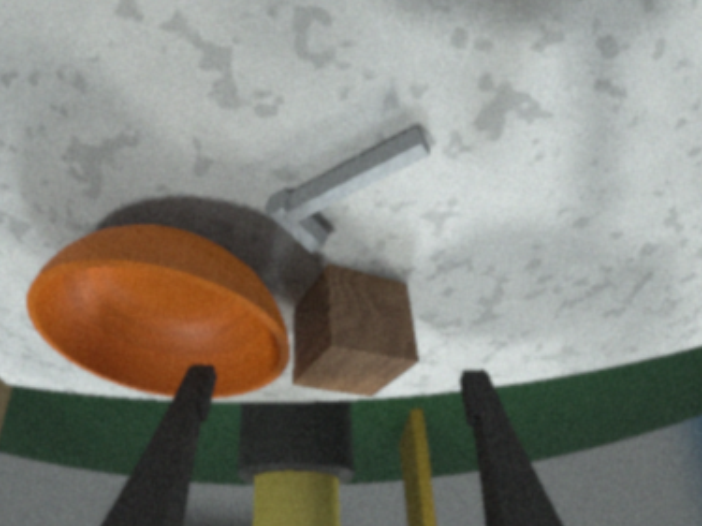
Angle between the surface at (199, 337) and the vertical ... 44 deg
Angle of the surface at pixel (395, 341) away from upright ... 0 deg
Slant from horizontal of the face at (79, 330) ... 67 deg
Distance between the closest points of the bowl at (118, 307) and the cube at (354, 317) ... 0.6 centimetres
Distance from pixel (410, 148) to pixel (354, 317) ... 5.9 centimetres
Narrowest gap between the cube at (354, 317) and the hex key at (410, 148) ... 1.5 centimetres
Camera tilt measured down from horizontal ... 39 deg
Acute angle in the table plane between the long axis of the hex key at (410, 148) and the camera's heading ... 61 deg
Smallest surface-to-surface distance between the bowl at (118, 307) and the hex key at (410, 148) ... 1.5 centimetres
